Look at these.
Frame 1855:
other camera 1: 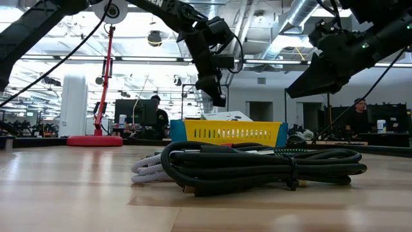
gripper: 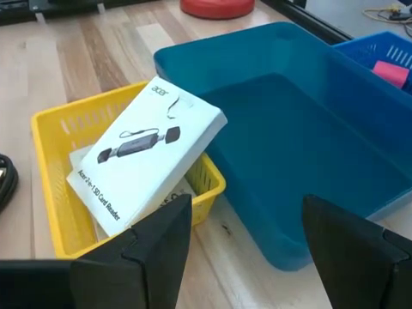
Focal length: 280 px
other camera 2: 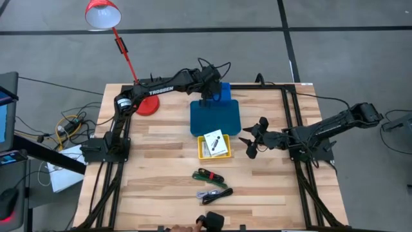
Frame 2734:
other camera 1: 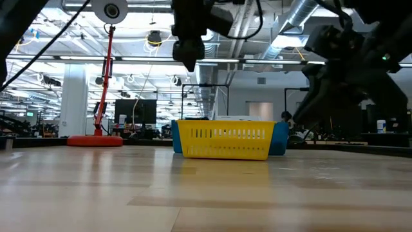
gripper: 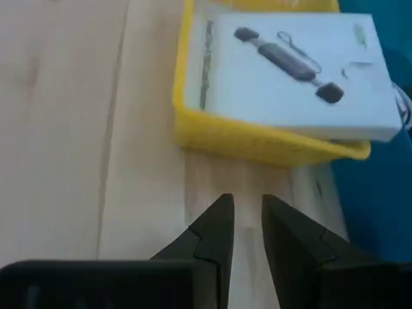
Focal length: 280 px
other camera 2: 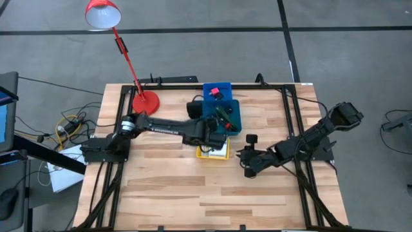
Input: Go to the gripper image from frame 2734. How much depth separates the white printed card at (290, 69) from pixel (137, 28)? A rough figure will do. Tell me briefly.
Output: Pixel (137, 28) is 2 inches farther back.
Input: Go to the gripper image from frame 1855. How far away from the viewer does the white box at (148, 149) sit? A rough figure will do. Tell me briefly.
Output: 8 inches, roughly.
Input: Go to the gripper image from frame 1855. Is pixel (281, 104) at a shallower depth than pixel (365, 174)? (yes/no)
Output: no
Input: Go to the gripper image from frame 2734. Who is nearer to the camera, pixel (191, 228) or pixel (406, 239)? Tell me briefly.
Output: Pixel (191, 228) sits closer.
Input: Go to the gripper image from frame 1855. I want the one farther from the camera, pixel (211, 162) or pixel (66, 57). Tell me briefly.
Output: Pixel (66, 57).
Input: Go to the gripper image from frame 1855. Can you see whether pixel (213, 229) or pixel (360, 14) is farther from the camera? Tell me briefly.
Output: The farther one is pixel (360, 14).
